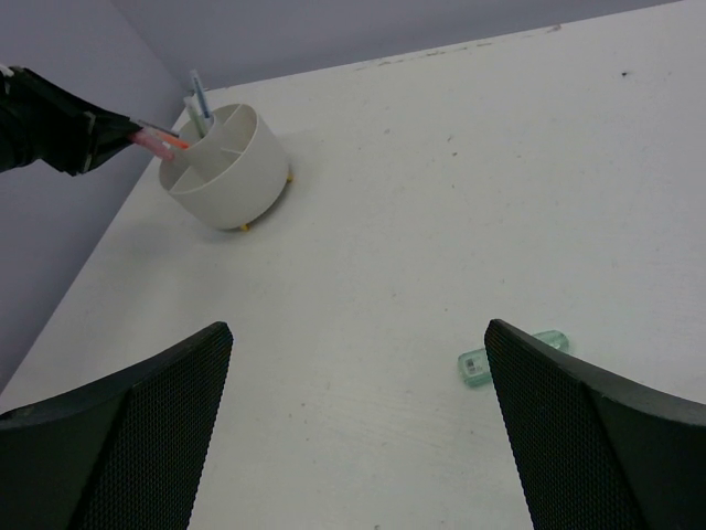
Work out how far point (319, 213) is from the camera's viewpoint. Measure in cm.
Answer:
52.4 cm.
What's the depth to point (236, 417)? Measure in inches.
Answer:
16.6 in.
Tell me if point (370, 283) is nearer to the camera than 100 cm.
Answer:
Yes.
